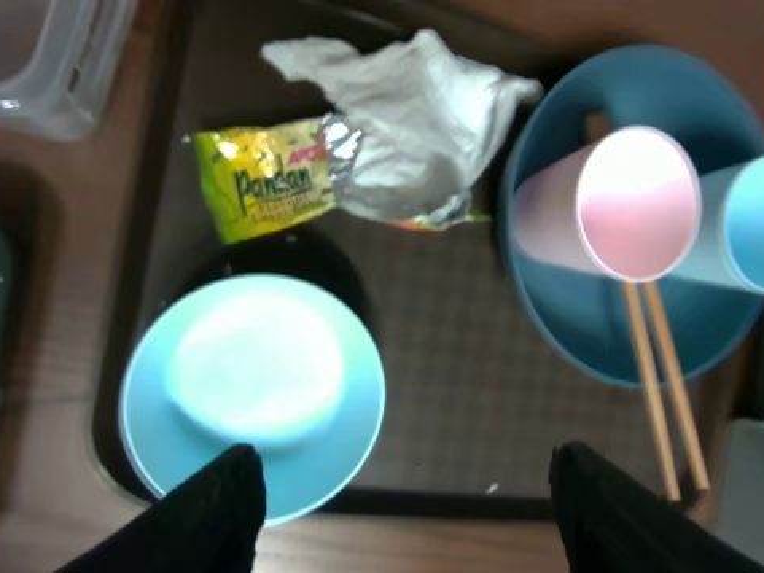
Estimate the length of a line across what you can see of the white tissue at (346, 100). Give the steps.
Physical span ~ 13.6 cm
Endpoints: (269, 63), (486, 167)
Span in the image = sqrt((486 - 269)**2 + (167 - 63)**2) = 241 px
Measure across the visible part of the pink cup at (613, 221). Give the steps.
Physical span ~ 7.3 cm
Endpoints: (578, 152), (644, 280)
Span in the image = sqrt((644 - 578)**2 + (280 - 152)**2) = 144 px
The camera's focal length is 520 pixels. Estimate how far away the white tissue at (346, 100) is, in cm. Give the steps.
Depth = focal length * physical span / span in the image = 520 * 13.6 / 241 = 29.3 cm
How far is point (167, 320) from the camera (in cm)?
24.2
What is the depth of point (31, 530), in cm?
25.8
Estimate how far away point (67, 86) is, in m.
0.195
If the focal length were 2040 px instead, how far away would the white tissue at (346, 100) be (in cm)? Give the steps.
Depth = focal length * physical span / span in the image = 2040 * 13.6 / 241 = 115.1 cm
